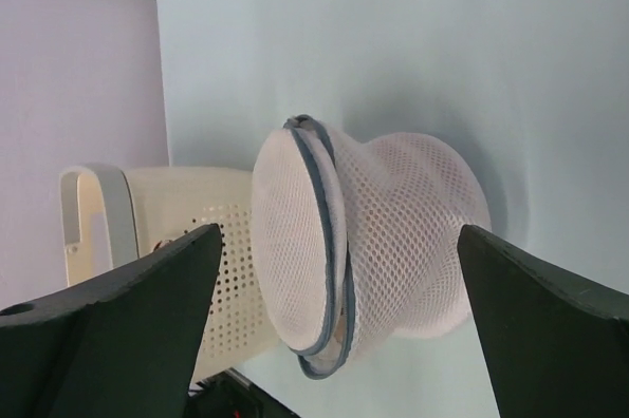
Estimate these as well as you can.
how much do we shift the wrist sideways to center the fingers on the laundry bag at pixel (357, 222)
right: 0.9 cm
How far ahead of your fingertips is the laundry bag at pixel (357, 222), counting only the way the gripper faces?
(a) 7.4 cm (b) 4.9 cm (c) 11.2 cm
b
